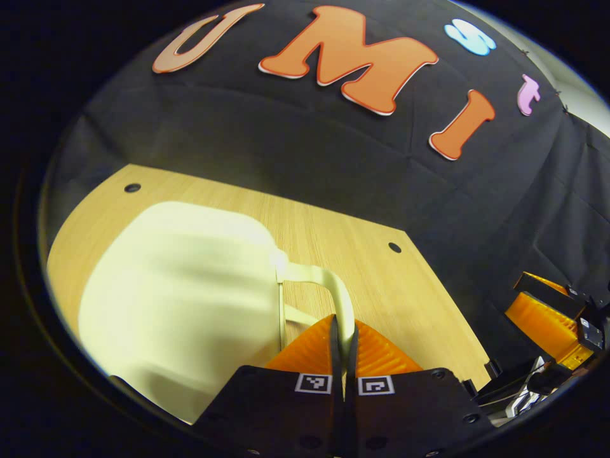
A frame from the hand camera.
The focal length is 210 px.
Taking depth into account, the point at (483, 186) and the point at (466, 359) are 72 cm apart.
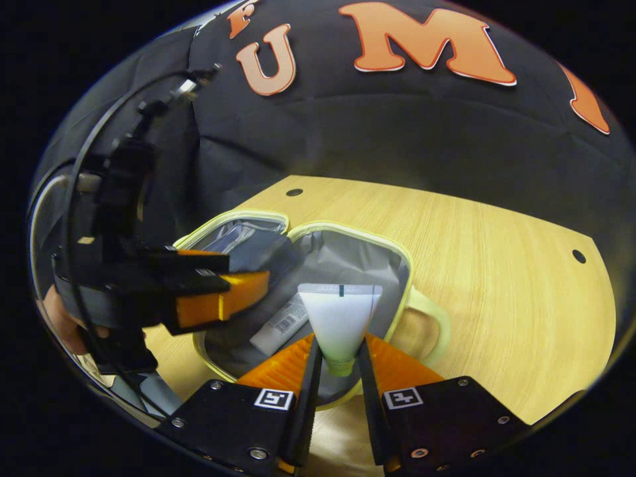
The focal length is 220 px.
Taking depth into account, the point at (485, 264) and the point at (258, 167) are 78 cm apart.
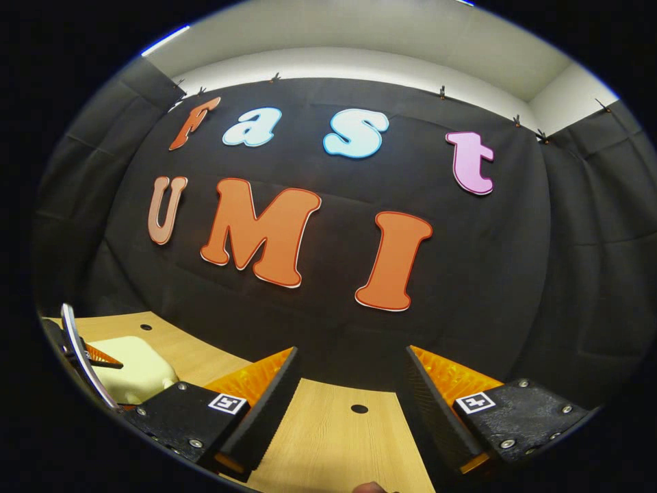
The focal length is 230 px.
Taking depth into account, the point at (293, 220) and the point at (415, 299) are 42 cm apart.
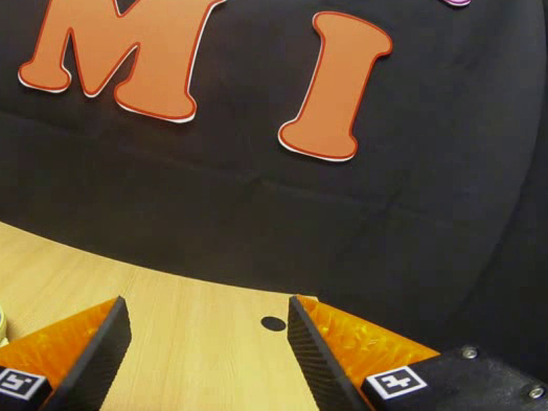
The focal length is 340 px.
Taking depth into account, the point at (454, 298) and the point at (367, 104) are 69 cm apart.
